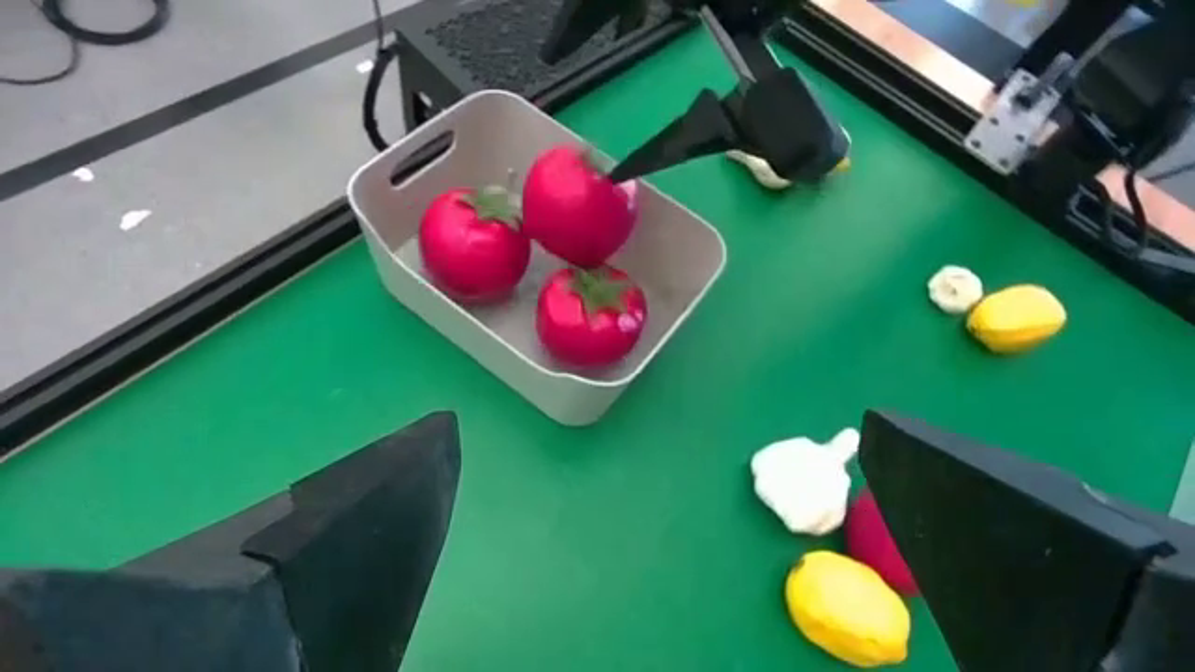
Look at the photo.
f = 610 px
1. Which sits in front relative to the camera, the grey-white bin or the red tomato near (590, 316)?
the red tomato
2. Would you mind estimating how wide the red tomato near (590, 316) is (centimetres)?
6.4 centimetres
